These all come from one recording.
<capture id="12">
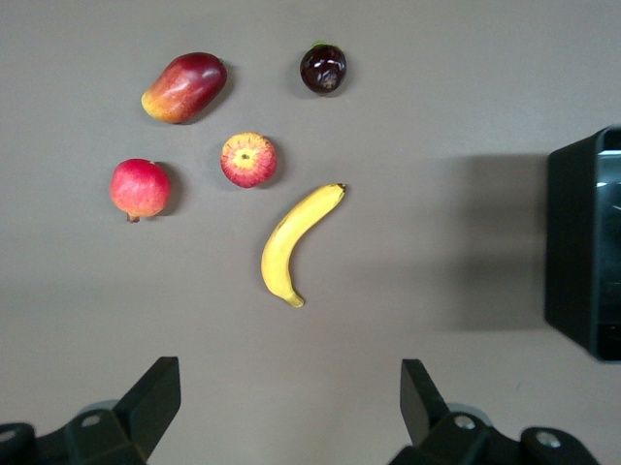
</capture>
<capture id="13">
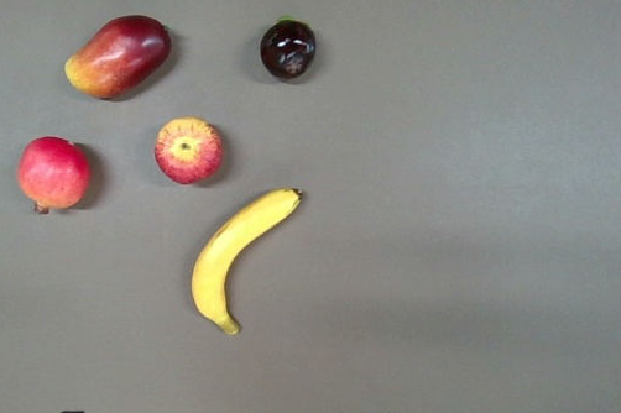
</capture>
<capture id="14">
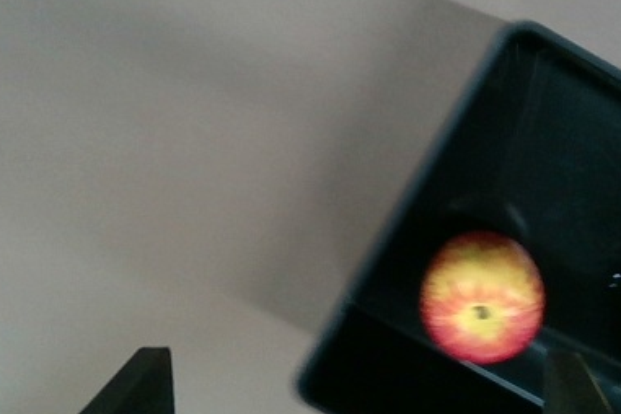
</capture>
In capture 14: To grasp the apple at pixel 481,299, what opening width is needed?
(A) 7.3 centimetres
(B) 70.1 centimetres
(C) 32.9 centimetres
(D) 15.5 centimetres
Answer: A
